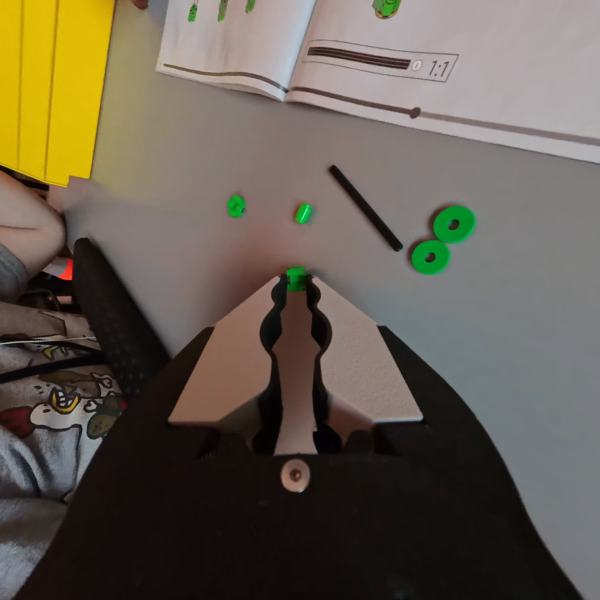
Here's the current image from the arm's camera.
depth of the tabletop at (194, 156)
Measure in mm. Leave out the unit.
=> 228
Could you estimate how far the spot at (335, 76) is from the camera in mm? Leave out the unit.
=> 140
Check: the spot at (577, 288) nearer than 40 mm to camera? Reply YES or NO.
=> NO.
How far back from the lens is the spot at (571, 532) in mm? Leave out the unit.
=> 96
